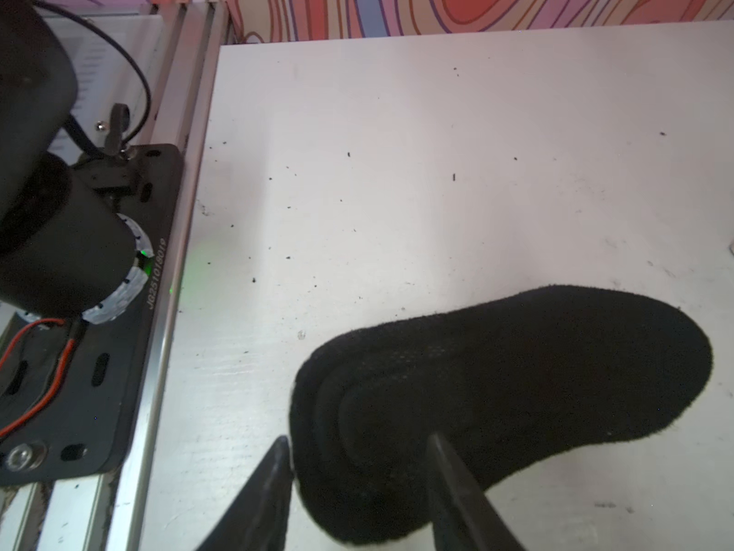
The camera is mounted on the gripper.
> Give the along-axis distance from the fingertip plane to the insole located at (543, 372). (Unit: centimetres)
6.5 cm
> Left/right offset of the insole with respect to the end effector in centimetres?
right: 9.5 cm
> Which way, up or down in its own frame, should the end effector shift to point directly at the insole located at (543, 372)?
down
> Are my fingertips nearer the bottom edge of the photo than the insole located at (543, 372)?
yes
